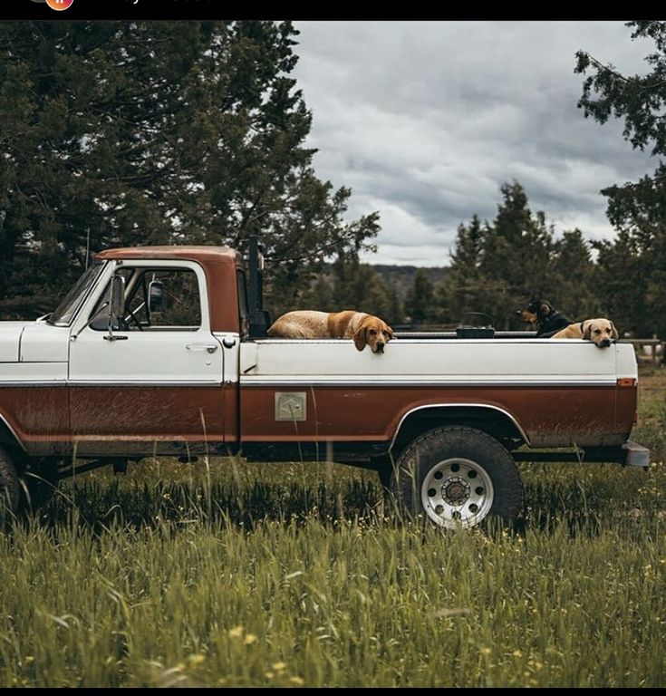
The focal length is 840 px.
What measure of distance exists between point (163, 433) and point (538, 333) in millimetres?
3796

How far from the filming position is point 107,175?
11258 mm

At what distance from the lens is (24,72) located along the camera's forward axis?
32.3 ft

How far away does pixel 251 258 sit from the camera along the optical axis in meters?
6.64

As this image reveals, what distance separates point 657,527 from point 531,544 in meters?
1.12

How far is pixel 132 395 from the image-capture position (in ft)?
19.7

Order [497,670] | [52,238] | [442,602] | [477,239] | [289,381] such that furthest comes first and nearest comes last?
[477,239] → [52,238] → [289,381] → [442,602] → [497,670]

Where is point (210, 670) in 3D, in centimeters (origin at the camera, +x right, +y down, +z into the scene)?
(-46, 121, 316)

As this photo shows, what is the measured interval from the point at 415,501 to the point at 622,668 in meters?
2.02

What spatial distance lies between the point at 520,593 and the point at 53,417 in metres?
3.44

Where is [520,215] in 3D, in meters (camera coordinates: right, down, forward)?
(7.56, -5.35, 33.81)

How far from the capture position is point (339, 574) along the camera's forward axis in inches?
166

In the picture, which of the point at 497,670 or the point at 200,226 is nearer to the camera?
the point at 497,670

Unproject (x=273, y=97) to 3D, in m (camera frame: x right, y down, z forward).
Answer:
(-1.28, -5.36, 17.95)

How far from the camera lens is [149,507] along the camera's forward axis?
6566 mm

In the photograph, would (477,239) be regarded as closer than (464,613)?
No

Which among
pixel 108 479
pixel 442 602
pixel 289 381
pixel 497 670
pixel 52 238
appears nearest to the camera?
pixel 497 670

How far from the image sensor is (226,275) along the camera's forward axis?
623cm

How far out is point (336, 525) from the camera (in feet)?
20.4

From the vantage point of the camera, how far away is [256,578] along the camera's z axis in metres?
4.16

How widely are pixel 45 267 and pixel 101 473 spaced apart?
155 inches

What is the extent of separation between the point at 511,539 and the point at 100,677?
8.96 ft

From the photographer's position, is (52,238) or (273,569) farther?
(52,238)
